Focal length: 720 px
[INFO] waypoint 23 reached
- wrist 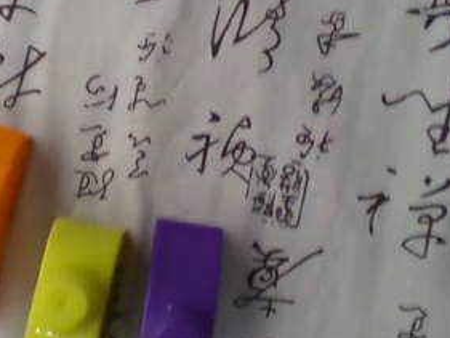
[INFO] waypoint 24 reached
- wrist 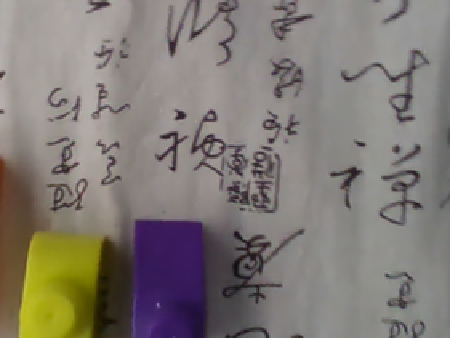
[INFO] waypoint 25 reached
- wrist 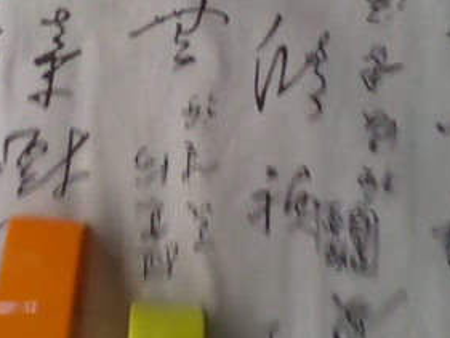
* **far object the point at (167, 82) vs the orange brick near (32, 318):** the point at (167, 82)
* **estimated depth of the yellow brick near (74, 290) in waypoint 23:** 0.282 m
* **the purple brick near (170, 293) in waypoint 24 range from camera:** 0.304 m
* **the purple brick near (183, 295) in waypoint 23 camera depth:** 0.304 m
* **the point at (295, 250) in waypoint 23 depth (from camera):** 0.347 m
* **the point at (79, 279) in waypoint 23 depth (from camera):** 0.286 m
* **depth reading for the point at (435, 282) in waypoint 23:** 0.350 m
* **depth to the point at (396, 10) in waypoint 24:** 0.358 m
